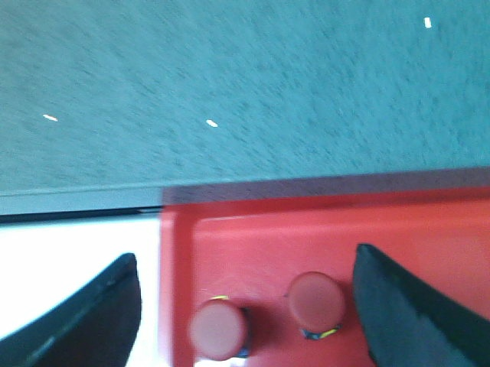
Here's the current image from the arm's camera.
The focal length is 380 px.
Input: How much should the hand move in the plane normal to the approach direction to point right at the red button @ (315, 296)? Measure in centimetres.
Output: right by 4.4 cm, down by 9.0 cm
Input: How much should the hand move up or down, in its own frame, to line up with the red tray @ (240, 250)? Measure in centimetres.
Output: down by 11.2 cm
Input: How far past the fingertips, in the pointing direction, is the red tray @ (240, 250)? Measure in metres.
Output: 0.196 m
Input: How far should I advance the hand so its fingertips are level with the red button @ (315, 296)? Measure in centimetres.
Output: 10.6 cm
